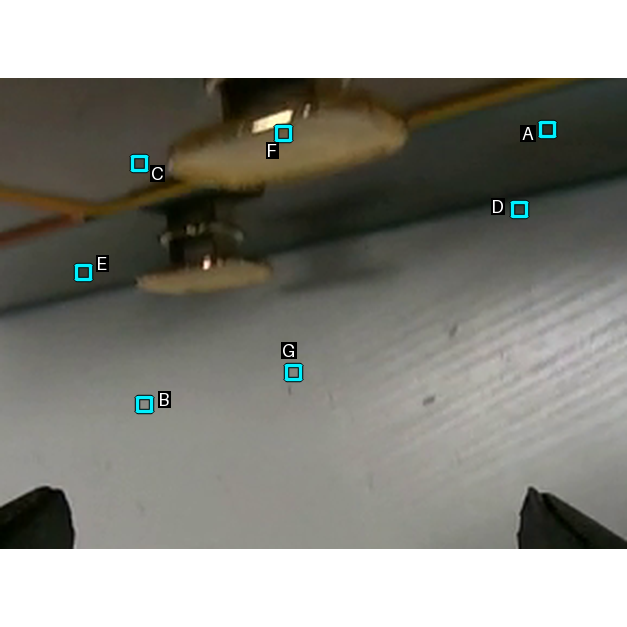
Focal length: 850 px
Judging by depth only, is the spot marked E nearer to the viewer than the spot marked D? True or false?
false

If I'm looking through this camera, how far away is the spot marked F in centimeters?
Roughly 13.8 centimeters.

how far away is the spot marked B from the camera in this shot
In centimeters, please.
32.0 centimeters, roughly.

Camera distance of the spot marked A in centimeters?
19.1 centimeters from the camera.

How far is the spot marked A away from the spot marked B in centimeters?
Close to 18.8 centimeters.

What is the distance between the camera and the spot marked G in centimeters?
It's 28.3 centimeters away.

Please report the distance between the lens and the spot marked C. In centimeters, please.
I'd estimate 18.9 centimeters.

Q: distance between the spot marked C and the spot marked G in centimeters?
11.2 centimeters

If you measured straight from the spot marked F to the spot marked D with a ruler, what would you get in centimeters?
Close to 12.4 centimeters.

